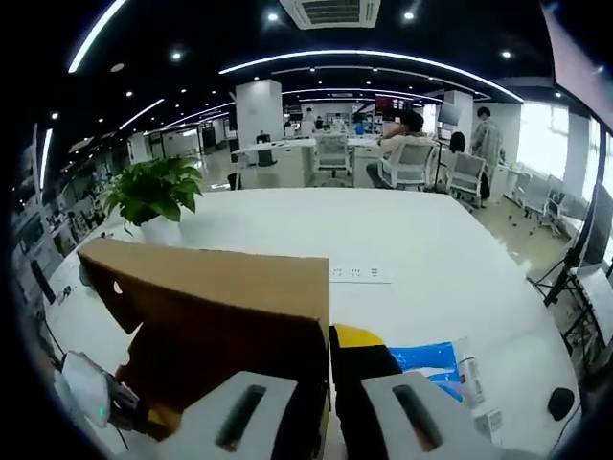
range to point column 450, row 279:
40.2 centimetres
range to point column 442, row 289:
37.8 centimetres
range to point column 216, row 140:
511.3 centimetres
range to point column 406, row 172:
199.4 centimetres
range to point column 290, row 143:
310.0 centimetres
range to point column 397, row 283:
40.9 centimetres
